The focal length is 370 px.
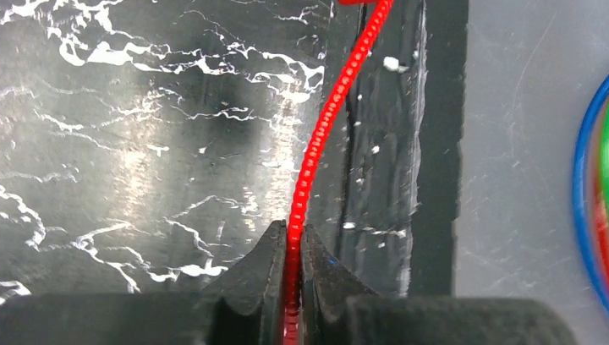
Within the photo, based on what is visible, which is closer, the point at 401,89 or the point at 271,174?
the point at 271,174

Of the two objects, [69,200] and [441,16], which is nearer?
[69,200]

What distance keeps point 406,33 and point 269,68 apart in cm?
15.4

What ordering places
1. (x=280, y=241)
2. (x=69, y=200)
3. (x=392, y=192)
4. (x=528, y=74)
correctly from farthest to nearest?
(x=528, y=74) > (x=392, y=192) > (x=69, y=200) > (x=280, y=241)

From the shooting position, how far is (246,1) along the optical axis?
1.092 ft

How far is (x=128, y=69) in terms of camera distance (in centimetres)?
29.5

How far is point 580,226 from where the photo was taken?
0.404 m

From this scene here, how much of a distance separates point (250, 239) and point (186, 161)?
84 mm

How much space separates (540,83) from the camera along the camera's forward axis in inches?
16.60

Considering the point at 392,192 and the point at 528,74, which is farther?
the point at 528,74

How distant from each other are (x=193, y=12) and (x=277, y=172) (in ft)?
0.510

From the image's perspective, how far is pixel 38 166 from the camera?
0.266 metres

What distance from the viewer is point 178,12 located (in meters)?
0.313

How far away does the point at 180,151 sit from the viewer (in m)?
0.298

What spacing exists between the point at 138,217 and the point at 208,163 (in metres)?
0.069

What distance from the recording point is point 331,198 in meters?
0.336

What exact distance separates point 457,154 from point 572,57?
21.4 centimetres

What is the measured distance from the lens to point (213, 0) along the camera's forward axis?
324 mm

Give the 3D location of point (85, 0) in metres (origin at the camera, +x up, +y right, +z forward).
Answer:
(0.138, -0.176, 0.293)

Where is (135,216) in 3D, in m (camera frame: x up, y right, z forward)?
(-0.035, -0.132, 0.281)

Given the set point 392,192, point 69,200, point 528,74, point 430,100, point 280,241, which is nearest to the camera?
point 280,241

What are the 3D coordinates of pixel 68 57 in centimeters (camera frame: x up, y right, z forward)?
(9.0, -18.4, 28.3)

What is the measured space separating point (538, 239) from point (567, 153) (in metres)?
0.110
